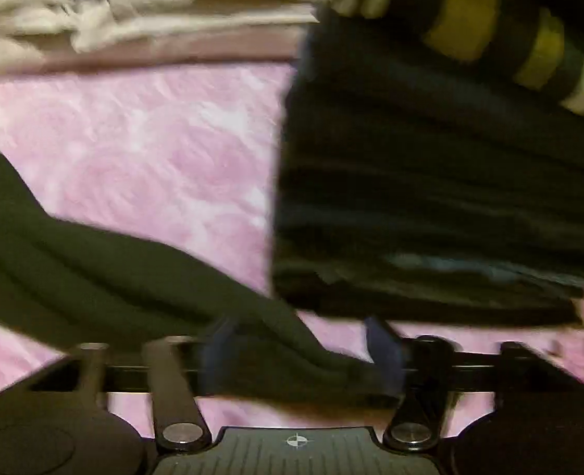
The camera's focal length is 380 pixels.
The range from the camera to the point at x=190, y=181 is 31.0 centimeters.
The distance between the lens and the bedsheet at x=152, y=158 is 31.6 centimeters.
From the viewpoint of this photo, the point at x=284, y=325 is 19.2 centimeters away.
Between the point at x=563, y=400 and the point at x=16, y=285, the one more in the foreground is the point at x=563, y=400.
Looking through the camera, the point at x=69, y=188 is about 27.7 centimeters away.
